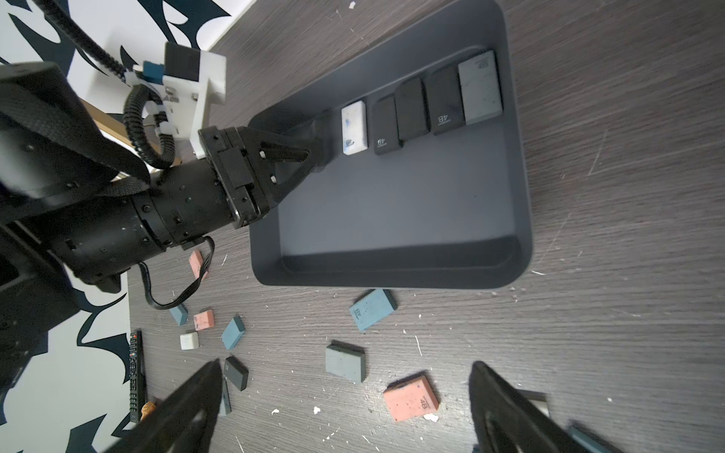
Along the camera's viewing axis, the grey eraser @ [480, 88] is 19.6 centimeters out.
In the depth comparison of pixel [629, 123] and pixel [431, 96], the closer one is pixel [629, 123].
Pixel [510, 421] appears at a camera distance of 6.7 centimeters.
